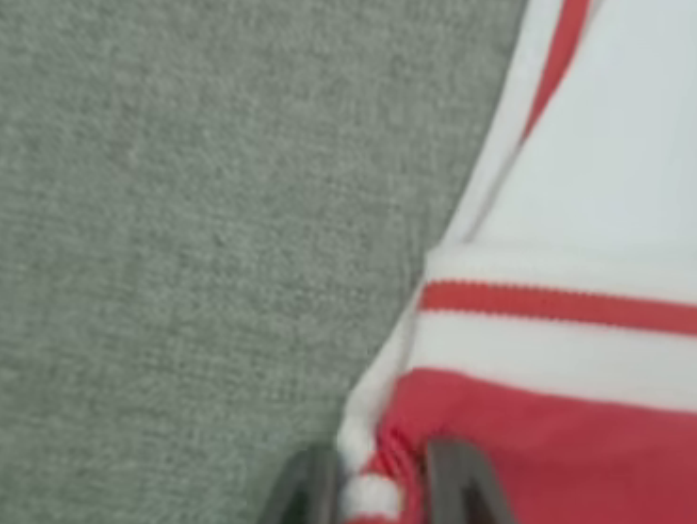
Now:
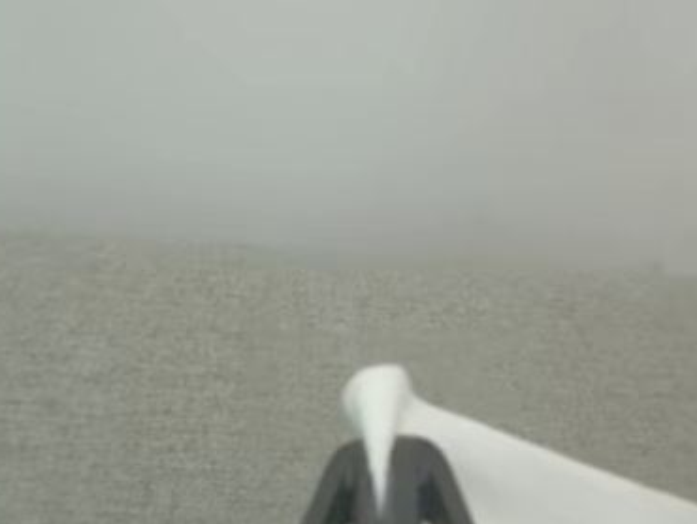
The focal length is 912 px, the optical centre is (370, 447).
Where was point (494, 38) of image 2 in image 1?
out of view
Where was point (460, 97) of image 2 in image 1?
out of view
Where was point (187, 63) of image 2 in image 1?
out of view
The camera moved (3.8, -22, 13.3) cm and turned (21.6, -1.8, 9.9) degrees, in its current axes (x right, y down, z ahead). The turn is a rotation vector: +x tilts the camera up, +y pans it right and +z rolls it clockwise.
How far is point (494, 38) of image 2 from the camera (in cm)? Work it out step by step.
In image 1: out of view, so can't triangulate
Depth by eye ≈ 34.4 cm
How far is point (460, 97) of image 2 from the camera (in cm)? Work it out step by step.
In image 1: out of view, so can't triangulate
Depth by eye ≈ 35.9 cm
